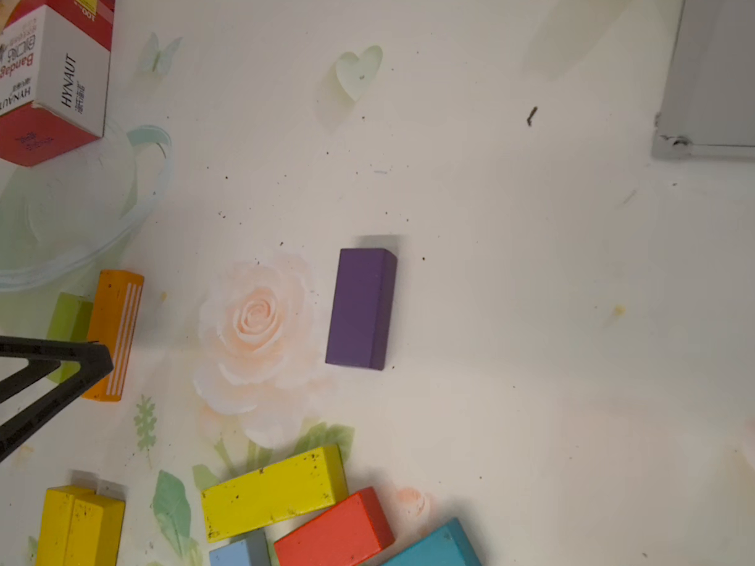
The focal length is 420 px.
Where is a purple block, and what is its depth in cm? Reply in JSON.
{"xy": [362, 308], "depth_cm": 22.2}
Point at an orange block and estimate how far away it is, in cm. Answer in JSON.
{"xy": [119, 288], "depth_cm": 29.9}
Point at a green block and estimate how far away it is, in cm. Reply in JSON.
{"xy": [74, 308], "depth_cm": 30.8}
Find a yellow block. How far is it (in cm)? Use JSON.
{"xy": [300, 486], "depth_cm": 22.3}
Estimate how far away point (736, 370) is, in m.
0.172
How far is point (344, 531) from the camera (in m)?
0.210
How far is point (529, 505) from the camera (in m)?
0.193
